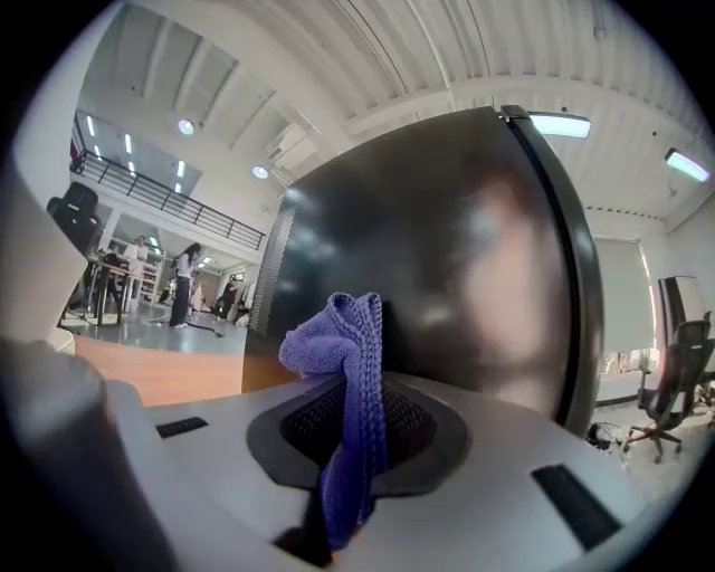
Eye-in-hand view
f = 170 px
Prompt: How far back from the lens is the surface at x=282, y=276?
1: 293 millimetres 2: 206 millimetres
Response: 2: 206 millimetres

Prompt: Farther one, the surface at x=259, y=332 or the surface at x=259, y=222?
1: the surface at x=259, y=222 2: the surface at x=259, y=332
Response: 1: the surface at x=259, y=222

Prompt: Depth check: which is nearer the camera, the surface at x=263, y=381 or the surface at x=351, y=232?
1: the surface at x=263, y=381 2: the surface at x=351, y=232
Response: 2: the surface at x=351, y=232

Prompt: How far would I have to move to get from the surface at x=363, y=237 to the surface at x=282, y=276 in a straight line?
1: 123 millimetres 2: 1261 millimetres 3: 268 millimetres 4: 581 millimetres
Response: 1: 123 millimetres

